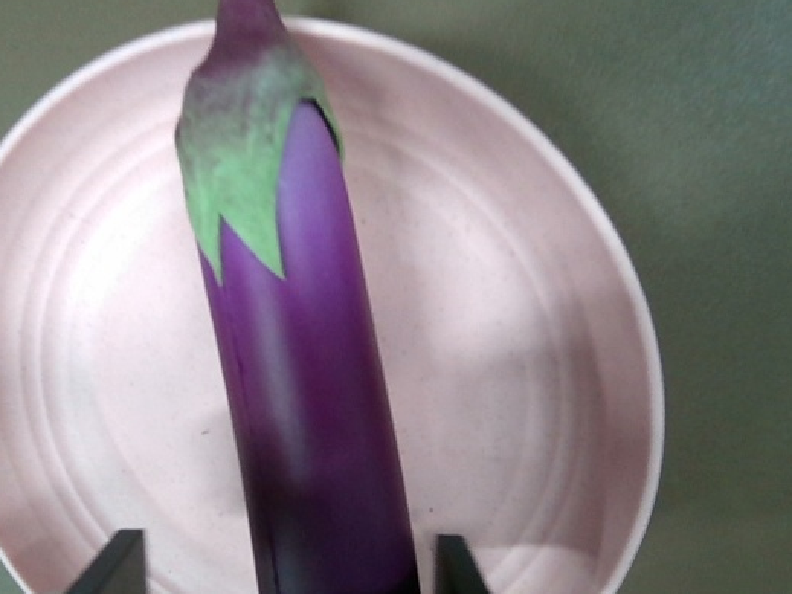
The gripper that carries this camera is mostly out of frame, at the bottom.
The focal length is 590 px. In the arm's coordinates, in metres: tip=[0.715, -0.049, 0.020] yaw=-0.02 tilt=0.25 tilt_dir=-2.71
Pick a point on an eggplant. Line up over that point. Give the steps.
Eggplant: at (270, 217)
Where the gripper would land: (291, 576)
Offset right in the picture: about 0.007 m (as if seen from straight overhead; perspective puts the point's pixel left of the landing spot)
Offset up in the picture: about 0.097 m
Picture right, in the arm's axes = (cos(yaw), sin(yaw)) = (cos(-0.02), sin(-0.02)) = (1.000, -0.020)
Picture up, in the arm's axes = (-sin(yaw), cos(yaw)) = (0.020, 1.000)
Move = offset right * picture right + offset up * picture up = 0.007 * (1.000, -0.020) + 0.097 * (0.020, 1.000) = (0.009, 0.097) m
Goal = tip + move = (0.715, -0.049) + (0.009, 0.097) = (0.724, 0.048) m
Length of the move = sqrt(0.009^2 + 0.097^2) = 0.097 m
Lined up already (within 0.02 m)? 0.097 >= 0.02, so no
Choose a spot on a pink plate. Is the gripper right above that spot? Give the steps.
Pink plate: at (81, 388)
Where the gripper would land: (291, 576)
Offset right in the picture: about -0.072 m
Offset up in the picture: about 0.048 m
Picture right, in the arm's axes = (cos(yaw), sin(yaw)) = (cos(-0.02), sin(-0.02)) = (1.000, -0.020)
Picture up, in the arm's axes = (-sin(yaw), cos(yaw)) = (0.020, 1.000)
Move = offset right * picture right + offset up * picture up = -0.072 * (1.000, -0.020) + 0.048 * (0.020, 1.000) = (-0.071, 0.049) m
Goal = tip + move = (0.715, -0.049) + (-0.071, 0.049) = (0.644, 0.000) m
Length of the move = sqrt((-0.071)^2 + 0.049^2) = 0.086 m
Lined up (within 0.02 m)? 0.086 >= 0.02, so no
